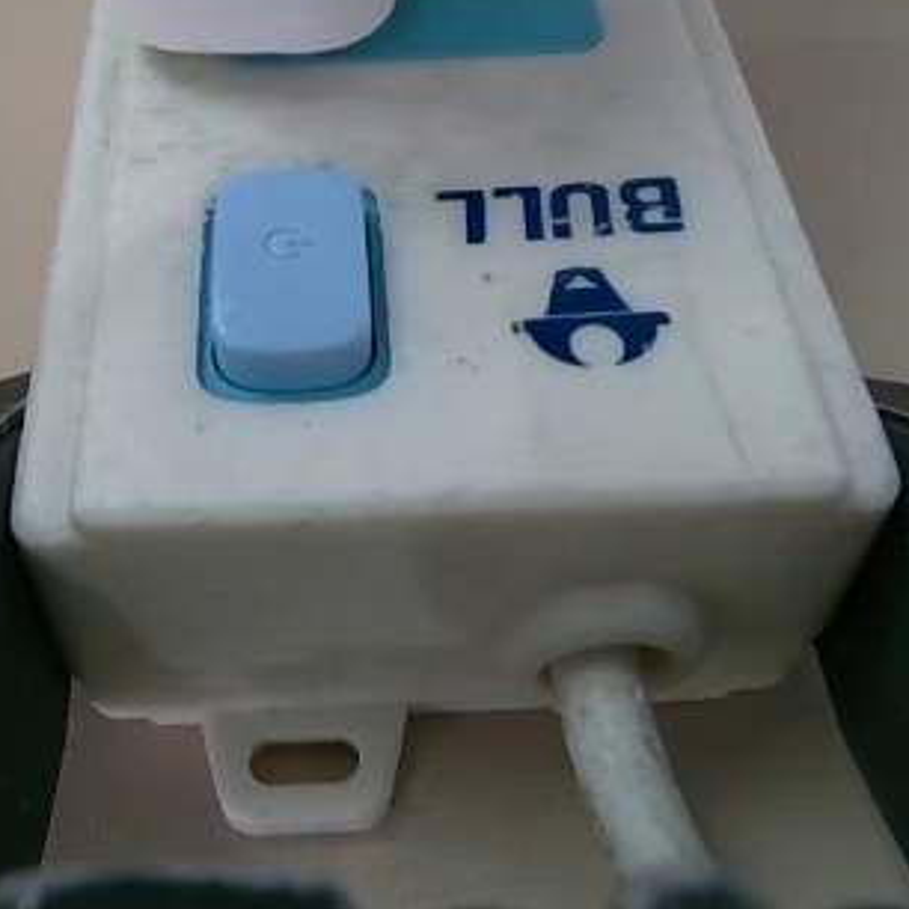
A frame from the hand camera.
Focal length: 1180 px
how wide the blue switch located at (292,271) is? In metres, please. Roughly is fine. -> The blue switch located at (292,271): about 0.01 metres.
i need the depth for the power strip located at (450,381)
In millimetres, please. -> It's 78 millimetres away.
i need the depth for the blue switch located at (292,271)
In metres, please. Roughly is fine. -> The depth is 0.08 metres.
